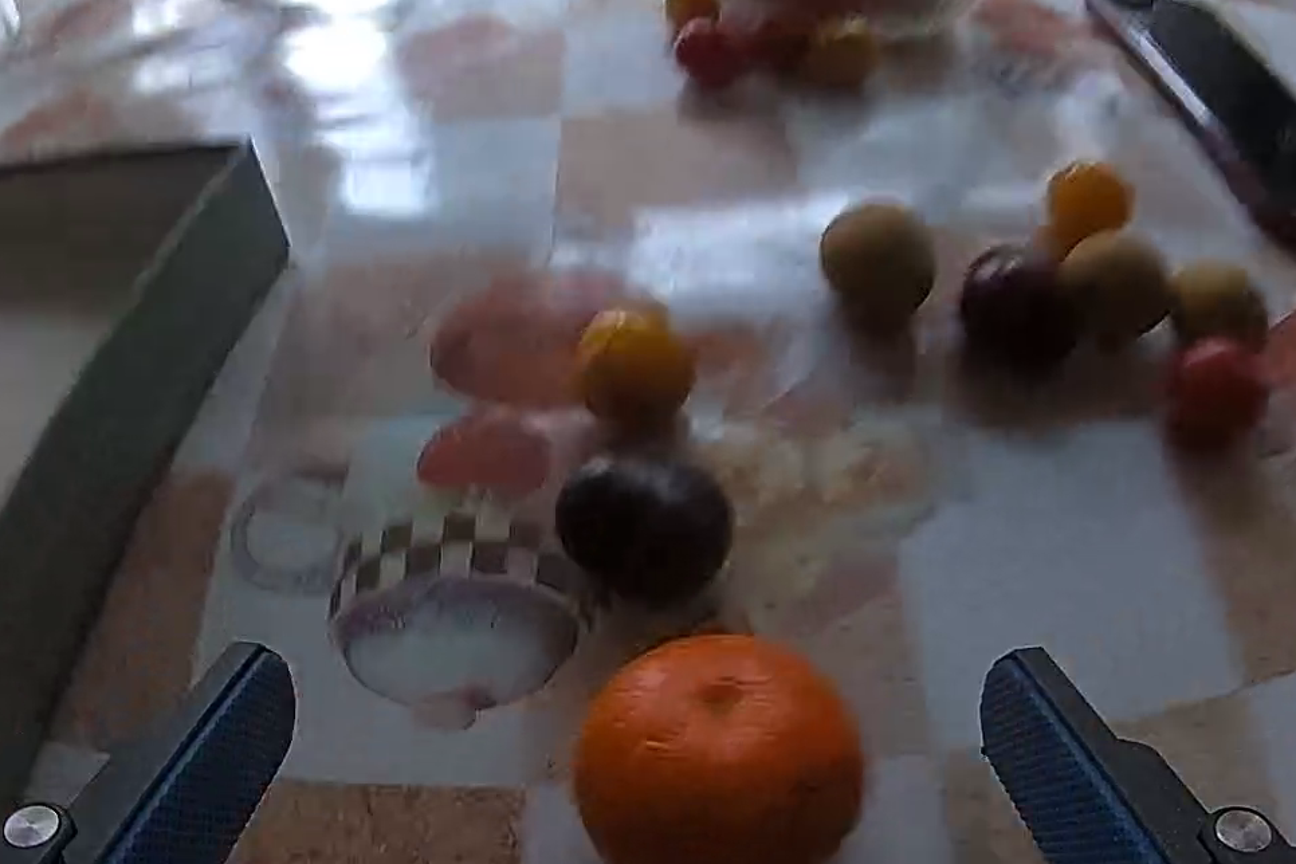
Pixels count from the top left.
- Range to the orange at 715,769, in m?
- Close to 0.089 m.
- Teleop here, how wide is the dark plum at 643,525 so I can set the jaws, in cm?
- Probably around 2.8 cm.
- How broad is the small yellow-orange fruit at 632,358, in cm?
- Somewhere near 2.2 cm.
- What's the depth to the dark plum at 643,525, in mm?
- Roughly 129 mm.
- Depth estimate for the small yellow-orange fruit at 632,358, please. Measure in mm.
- About 152 mm.
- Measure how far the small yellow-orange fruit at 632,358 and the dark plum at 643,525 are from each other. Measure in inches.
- roughly 1.4 in
